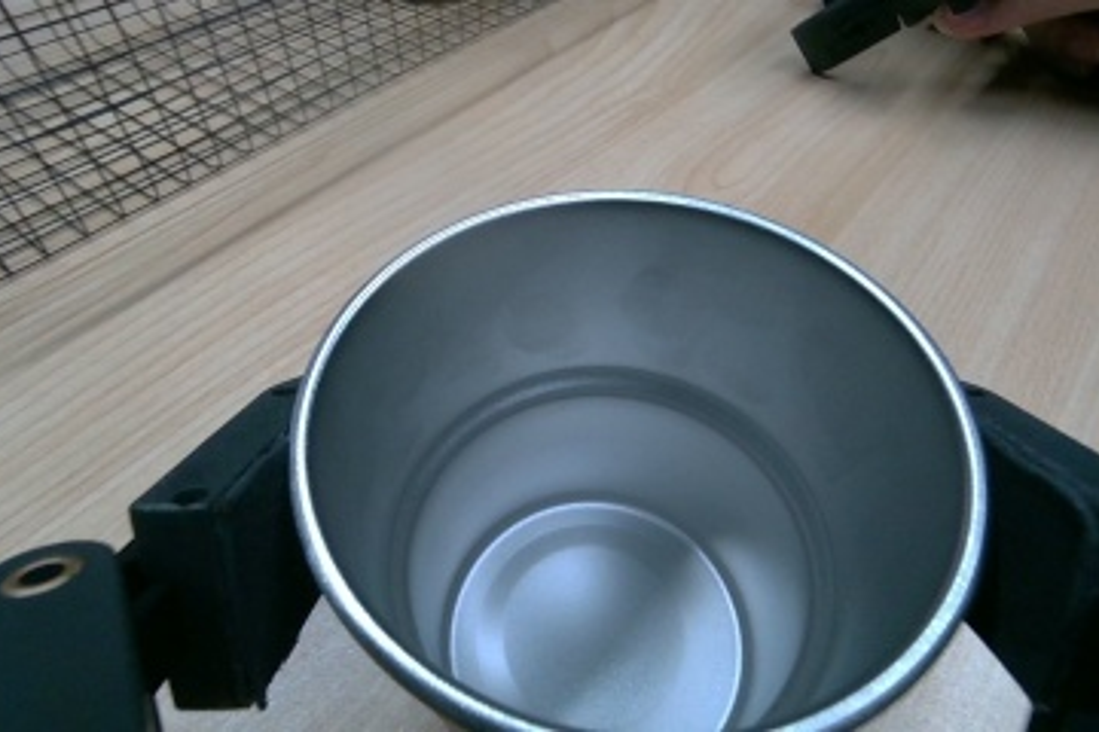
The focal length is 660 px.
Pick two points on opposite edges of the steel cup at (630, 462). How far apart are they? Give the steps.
Actual span ≈ 7.2 cm
Edges: (291, 462), (984, 462)
Span in pixels = 984 - 291 = 693 px
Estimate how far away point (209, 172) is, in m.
0.248
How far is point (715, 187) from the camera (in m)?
0.245
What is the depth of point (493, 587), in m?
0.125
